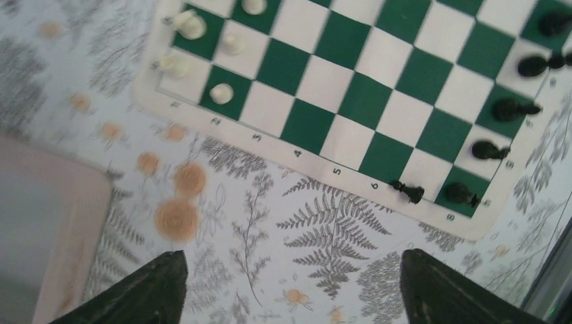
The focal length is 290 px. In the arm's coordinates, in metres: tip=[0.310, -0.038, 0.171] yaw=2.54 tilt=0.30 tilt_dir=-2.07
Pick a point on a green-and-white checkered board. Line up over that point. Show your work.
Green-and-white checkered board: at (368, 80)
Going straight down, the gripper lands at: (298, 174)
Error right in the image: about 0.058 m
Error up in the image: about 0.078 m
Image right, in the arm's axes = (cos(yaw), sin(yaw)) = (cos(2.54), sin(2.54)) = (-0.824, 0.566)
Image up, in the arm's axes = (-sin(yaw), cos(yaw)) = (-0.566, -0.824)
Move = error right * image right + error up * image up = 0.058 * (-0.824, 0.566) + 0.078 * (-0.566, -0.824) = (-0.092, -0.031) m
New position = tip + move = (0.310, -0.038) + (-0.092, -0.031) = (0.218, -0.069) m
Distance to move = sqrt((-0.092)^2 + (-0.031)^2) = 0.097 m
Lined up before moving (within 0.02 m)? 0.097 >= 0.02, so no
